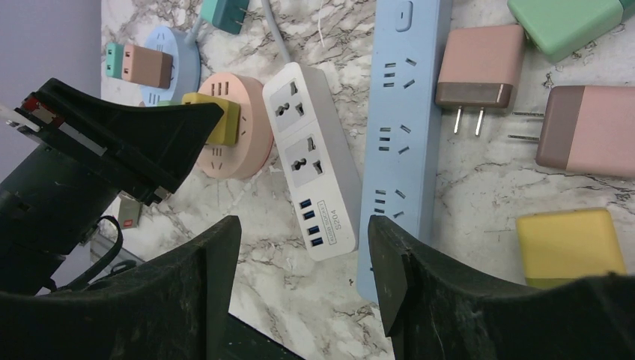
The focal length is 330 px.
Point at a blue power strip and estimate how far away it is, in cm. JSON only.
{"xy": [411, 22], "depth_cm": 20.2}
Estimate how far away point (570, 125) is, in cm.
15.6
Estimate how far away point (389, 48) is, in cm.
21.2
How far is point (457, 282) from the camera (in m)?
0.07
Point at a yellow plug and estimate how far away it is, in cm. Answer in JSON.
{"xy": [223, 133], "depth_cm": 29.4}
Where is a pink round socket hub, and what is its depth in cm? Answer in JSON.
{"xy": [234, 161], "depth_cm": 31.7}
